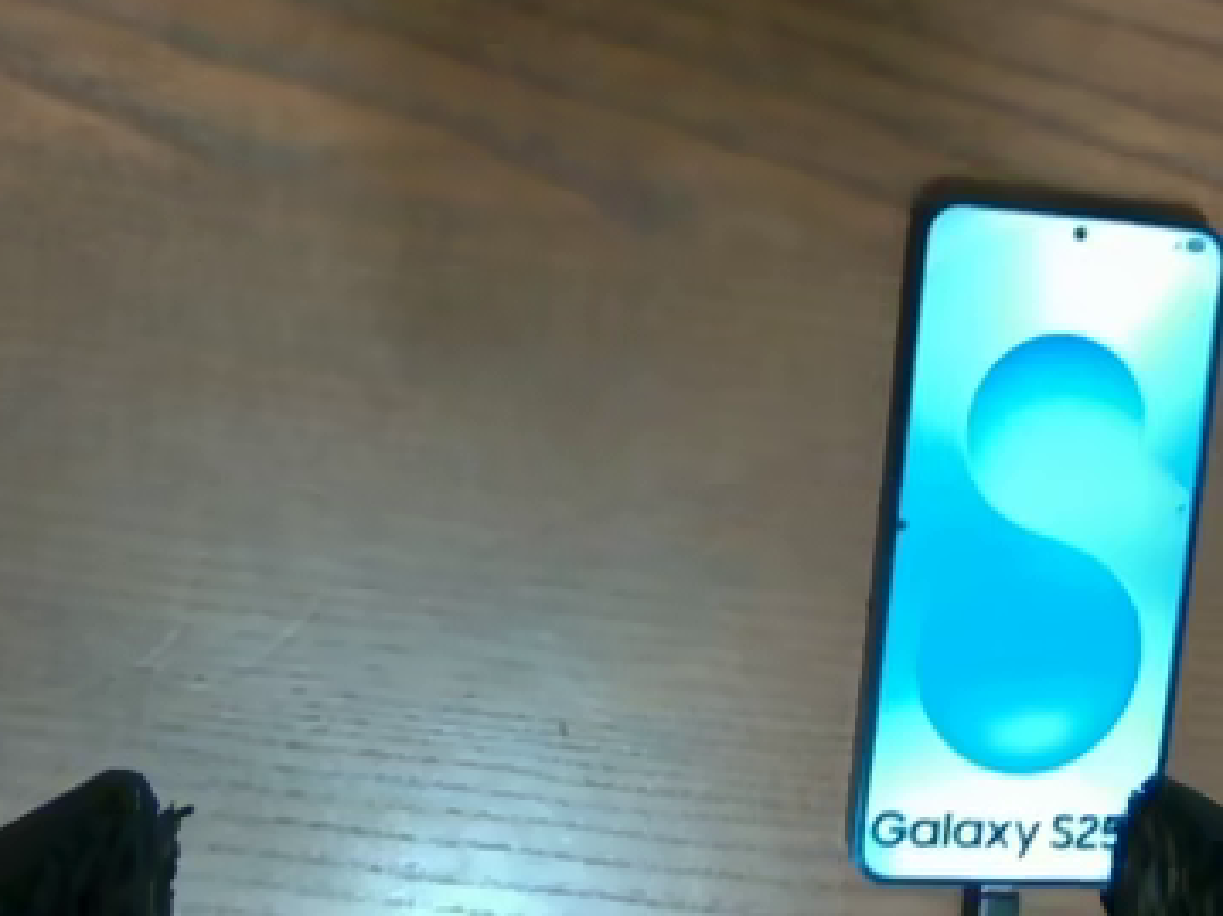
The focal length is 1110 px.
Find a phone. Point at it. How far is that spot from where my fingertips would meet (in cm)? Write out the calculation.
Where the fingertips would meet: at (640, 839), depth ≈ 9.5 cm
Phone: at (1064, 287), depth ≈ 24.9 cm
Ahead = object depth - fingertip depth = 24.9 - 9.5 = 15.4 cm
Right of the fingertips ≈ 9.4 cm
Down from the fingertips ≈ -7.0 cm
Distance = √(ahead² + right² + down²) = √(15.4² + 9.4² + (-7.0)²) = 19.4 cm
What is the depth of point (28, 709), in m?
0.231
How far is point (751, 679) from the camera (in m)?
0.255
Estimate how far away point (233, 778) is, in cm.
23.9
